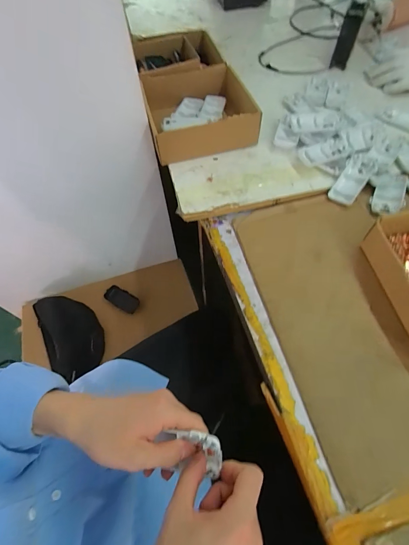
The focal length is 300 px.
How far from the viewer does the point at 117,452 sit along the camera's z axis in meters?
0.271

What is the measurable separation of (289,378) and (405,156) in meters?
0.477

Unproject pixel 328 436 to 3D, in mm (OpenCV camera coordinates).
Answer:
(154, 203, 365)

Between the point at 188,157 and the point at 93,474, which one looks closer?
the point at 93,474

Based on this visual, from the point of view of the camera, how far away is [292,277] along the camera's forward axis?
17.97 inches

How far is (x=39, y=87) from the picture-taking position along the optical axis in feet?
1.528

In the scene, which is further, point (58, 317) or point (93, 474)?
point (58, 317)

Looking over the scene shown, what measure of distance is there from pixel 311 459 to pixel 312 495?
3.5 cm

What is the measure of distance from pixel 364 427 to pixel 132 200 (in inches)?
24.40

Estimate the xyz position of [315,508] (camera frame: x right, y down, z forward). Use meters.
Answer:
(0.123, 0.262, 0.327)

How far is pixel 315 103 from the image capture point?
2.153 feet

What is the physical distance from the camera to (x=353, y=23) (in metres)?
0.662

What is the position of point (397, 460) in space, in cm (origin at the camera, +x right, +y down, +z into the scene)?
(22.2, 21.6, 33.9)

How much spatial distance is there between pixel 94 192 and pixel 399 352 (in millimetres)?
640

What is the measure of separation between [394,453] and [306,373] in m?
0.125

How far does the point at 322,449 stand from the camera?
353mm

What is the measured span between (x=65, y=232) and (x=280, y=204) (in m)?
0.513

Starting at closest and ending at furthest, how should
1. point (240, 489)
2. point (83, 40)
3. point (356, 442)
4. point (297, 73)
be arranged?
point (240, 489), point (356, 442), point (83, 40), point (297, 73)

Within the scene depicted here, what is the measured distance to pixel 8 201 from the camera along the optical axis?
0.604 metres

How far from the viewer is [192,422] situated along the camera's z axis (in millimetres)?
287

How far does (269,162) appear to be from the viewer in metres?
0.576

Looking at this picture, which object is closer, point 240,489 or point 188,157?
point 240,489

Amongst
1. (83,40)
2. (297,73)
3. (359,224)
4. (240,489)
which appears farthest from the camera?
(297,73)
